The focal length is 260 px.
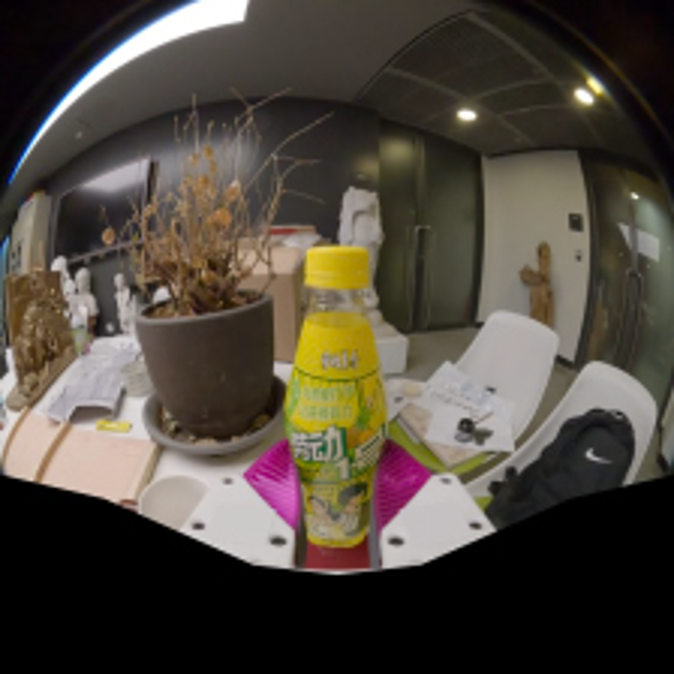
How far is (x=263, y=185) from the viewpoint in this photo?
206.6cm

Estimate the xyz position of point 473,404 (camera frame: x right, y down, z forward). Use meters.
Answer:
(0.523, 0.263, 0.889)

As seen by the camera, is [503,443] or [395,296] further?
[395,296]

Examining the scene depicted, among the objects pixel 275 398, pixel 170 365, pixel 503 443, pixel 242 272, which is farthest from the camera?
pixel 503 443

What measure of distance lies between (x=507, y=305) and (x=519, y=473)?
3.230 m

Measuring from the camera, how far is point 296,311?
616 millimetres

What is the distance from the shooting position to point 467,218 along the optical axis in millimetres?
2982

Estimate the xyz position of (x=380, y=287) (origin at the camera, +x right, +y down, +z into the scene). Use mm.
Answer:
(498, -564, 2980)

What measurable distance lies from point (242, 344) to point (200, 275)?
0.380ft

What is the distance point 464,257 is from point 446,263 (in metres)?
0.345

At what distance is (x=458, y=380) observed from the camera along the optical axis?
102.5 centimetres

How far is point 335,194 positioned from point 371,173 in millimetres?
480

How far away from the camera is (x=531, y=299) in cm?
240.4

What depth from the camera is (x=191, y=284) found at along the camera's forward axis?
1.029 ft

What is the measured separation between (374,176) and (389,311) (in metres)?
1.579

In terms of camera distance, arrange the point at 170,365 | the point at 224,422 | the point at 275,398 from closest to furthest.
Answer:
1. the point at 170,365
2. the point at 224,422
3. the point at 275,398

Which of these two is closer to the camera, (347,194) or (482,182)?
(347,194)

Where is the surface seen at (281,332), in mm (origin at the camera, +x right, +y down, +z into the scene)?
(-134, -9, 620)

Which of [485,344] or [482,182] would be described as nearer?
[485,344]

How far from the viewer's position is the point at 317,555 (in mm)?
194

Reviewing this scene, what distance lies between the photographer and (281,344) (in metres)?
0.632

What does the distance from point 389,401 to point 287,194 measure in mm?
2077

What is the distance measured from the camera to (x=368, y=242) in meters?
2.010
